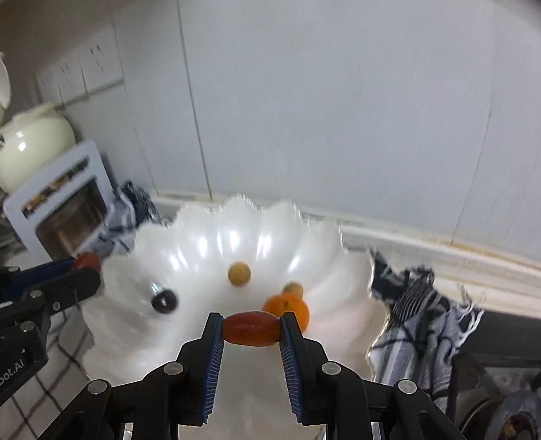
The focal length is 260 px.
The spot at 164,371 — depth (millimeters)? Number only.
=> 64
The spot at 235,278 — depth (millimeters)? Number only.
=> 286
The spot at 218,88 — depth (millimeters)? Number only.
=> 265
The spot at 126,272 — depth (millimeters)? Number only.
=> 254
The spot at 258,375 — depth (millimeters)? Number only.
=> 208
